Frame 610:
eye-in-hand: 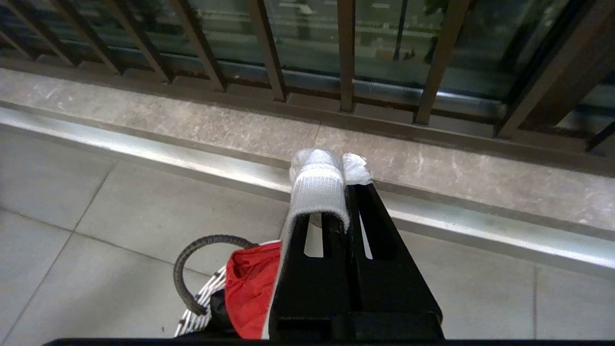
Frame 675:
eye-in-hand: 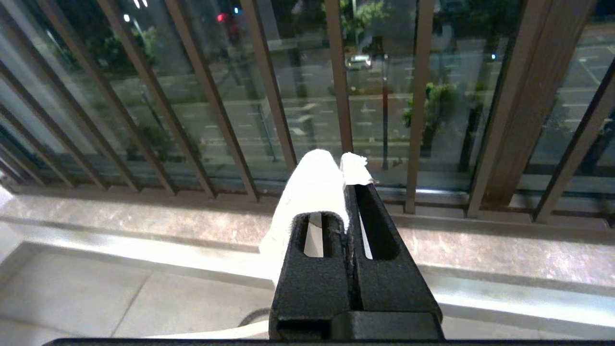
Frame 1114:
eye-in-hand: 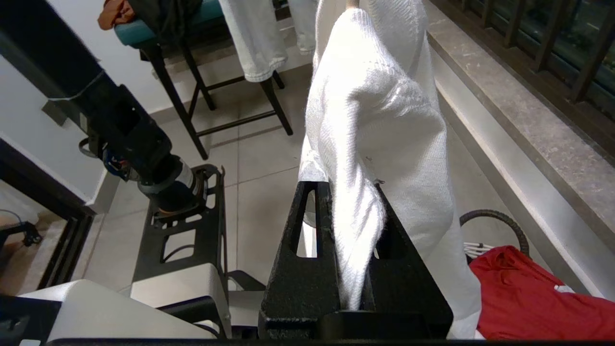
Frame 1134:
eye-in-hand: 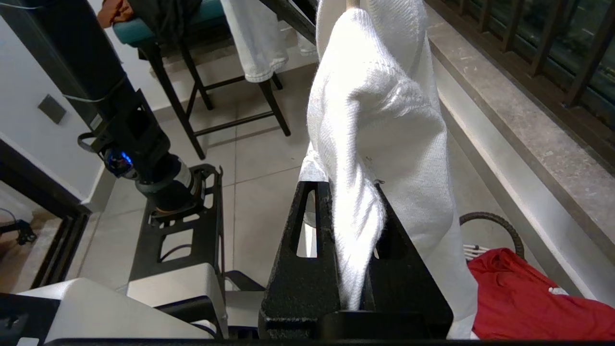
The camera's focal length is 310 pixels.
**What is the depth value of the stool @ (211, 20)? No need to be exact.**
1074 millimetres

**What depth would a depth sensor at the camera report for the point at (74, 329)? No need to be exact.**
231 millimetres

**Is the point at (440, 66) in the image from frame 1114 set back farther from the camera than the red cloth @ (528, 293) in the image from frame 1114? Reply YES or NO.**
YES

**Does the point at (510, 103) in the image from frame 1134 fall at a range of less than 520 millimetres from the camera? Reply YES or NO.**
NO

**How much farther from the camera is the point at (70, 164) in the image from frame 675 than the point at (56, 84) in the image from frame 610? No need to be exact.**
177 millimetres

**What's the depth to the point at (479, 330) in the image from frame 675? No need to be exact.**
805 millimetres

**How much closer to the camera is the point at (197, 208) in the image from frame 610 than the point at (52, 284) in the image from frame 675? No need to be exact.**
272 millimetres

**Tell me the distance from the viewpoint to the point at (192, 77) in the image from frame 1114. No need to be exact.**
1611 millimetres

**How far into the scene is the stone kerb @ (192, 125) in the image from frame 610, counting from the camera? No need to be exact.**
668 millimetres

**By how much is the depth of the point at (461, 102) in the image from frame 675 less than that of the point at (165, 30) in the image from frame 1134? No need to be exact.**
514 millimetres

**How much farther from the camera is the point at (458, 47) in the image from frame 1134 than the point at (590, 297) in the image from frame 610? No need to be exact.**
359 millimetres

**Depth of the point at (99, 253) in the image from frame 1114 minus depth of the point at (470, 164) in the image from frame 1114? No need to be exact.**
251 millimetres

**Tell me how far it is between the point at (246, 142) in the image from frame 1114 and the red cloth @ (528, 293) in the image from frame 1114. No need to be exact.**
1200 millimetres

